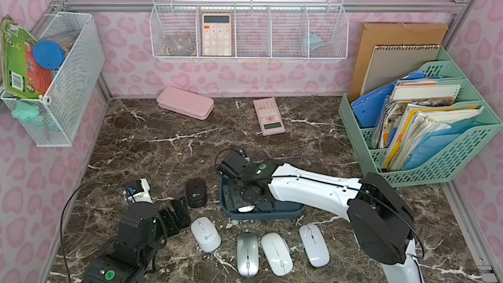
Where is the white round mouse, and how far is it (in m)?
(204, 231), 0.871 m
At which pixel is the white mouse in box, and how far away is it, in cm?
(314, 243), 85.2 cm
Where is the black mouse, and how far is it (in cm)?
(196, 188), 95.7 cm
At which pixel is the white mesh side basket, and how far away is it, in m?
(55, 119), 0.738 m
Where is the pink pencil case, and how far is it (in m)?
(176, 100), 1.200 m
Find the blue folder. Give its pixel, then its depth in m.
(366, 110), 1.021 m
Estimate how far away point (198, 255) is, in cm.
85.9
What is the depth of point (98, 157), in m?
1.064
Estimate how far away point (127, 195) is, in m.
0.664
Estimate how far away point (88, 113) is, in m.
1.155
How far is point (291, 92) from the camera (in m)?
1.271
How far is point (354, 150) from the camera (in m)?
1.062
